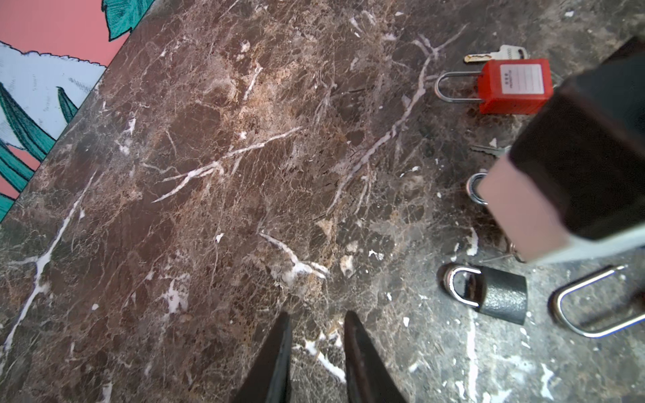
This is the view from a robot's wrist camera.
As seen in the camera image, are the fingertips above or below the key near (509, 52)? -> In the camera image, the fingertips are below the key near (509, 52).
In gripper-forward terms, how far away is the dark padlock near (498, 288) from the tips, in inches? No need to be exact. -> Around 2 inches forward.
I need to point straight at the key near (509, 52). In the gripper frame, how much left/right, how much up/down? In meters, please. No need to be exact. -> To line the gripper up with the key near (509, 52) in its own frame, it should move 0.19 meters right and 0.10 meters up.
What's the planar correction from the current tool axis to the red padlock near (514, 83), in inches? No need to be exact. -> Move the gripper 7 inches right and 3 inches up.
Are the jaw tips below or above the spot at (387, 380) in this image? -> In the image, the jaw tips are above the spot at (387, 380).
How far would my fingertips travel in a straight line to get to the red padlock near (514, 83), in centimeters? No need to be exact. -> The gap is 24 centimeters.
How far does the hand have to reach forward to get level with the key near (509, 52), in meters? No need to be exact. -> 0.19 meters.
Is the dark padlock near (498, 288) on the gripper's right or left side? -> Right, I think.
